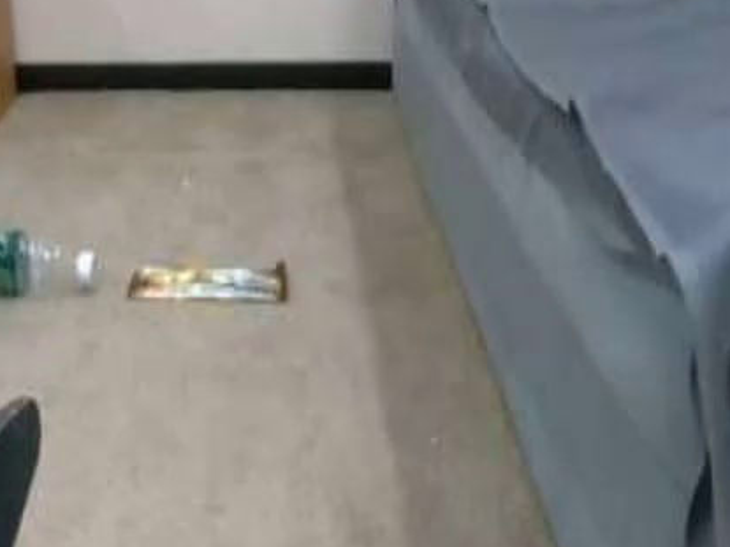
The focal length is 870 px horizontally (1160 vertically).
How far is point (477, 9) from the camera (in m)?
0.90
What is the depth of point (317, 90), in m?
1.90
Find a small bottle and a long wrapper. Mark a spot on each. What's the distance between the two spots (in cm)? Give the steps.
Small bottle: at (4, 264), depth: about 108.9 cm
Long wrapper: at (152, 282), depth: about 114.7 cm
Gap across the image: about 17.6 cm
Depth gap = 114.7 - 108.9 = 5.8 cm
Distance = sqrt(gap across the image^2 + depth gap^2) = sqrt(17.6^2 + 5.8^2) = 18.5 cm
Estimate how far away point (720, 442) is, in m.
0.41
